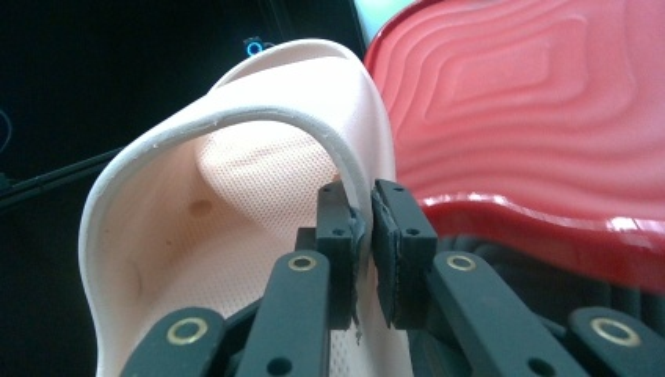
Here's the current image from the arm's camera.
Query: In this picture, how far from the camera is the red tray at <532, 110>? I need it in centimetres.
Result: 22.3 cm.
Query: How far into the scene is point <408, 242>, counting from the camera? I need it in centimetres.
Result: 7.2 cm.
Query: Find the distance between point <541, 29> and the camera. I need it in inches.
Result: 9.9 in.
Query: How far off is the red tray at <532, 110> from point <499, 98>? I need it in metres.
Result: 0.027 m.
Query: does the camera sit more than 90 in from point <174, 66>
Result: No.
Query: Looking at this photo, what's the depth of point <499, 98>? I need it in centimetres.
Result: 24.4 cm.
